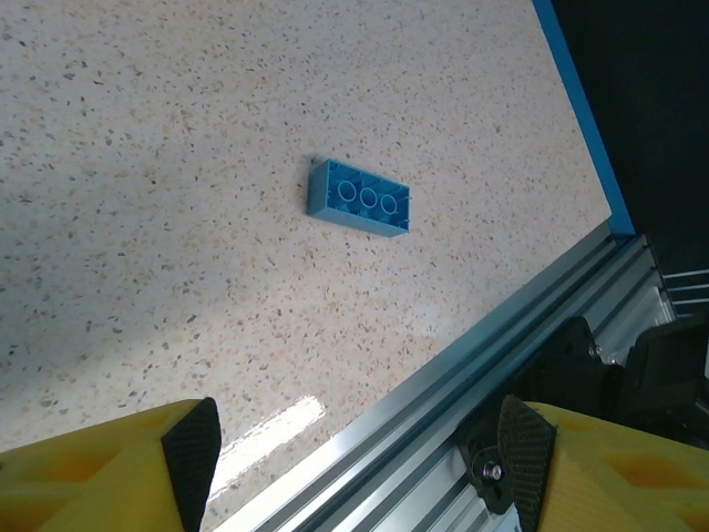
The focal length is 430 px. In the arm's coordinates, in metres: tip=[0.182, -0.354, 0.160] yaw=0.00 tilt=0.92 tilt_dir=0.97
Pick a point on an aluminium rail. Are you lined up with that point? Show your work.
Aluminium rail: at (443, 400)
Spot straight below the gripper: (182, 393)
Error right in the picture ≈ 0.180 m
Error up in the picture ≈ -0.009 m
Picture right, in the arm's axes = (cos(yaw), sin(yaw)) = (cos(0.00), sin(0.00)) = (1.000, 0.000)
Picture up, in the arm's axes = (-sin(yaw), cos(yaw)) = (0.000, 1.000)
Move = error right * picture right + error up * picture up = 0.180 * (1.000, 0.000) + (-0.009) * (0.000, 1.000) = (0.180, -0.009) m
Goal = tip + move = (0.182, -0.354) + (0.180, -0.009) = (0.362, -0.363) m
Distance to move = sqrt(0.180^2 + (-0.009)^2) = 0.180 m
Lined up (within 0.02 m)? 0.180 >= 0.02, so no
